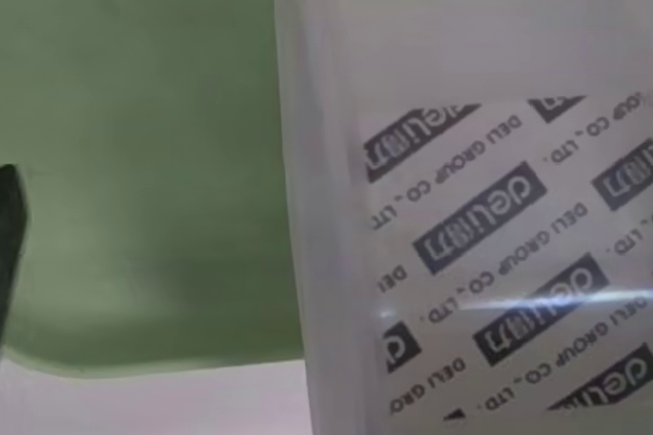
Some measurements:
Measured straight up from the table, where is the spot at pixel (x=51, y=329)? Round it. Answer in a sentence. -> It's 0cm up.
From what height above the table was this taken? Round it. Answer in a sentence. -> It's 17cm up.
